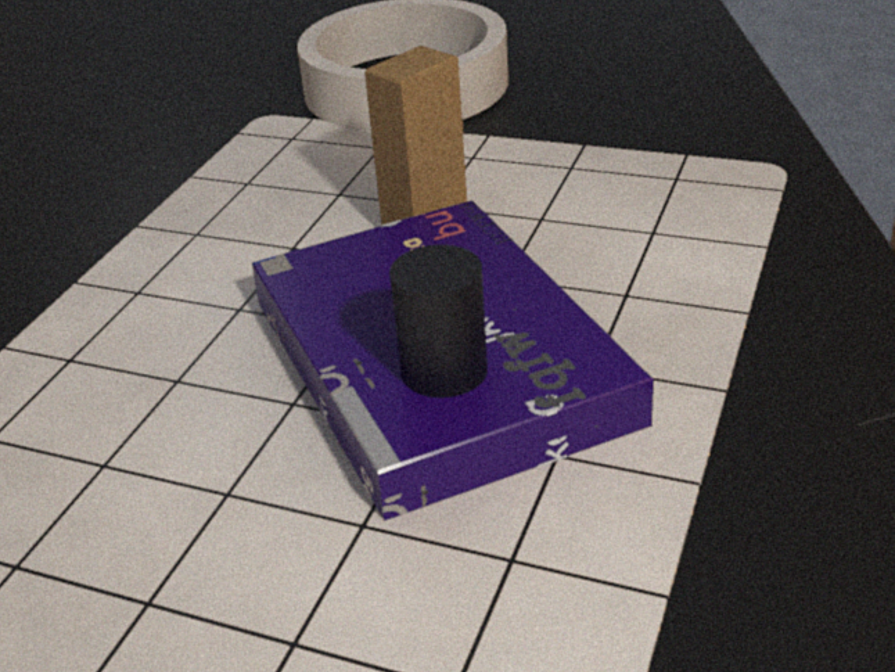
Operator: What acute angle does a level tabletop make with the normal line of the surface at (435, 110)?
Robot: 0 deg
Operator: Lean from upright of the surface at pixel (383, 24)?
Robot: 0 deg
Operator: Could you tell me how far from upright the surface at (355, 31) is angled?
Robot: 0 deg
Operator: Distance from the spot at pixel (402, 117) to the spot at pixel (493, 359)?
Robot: 9.8 centimeters
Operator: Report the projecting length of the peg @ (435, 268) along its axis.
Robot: 3.3 centimeters
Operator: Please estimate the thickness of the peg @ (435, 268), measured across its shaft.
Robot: 2.4 centimeters
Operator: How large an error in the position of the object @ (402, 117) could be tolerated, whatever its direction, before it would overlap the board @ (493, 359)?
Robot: 0.5 centimeters
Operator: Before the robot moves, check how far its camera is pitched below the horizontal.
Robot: 36 deg
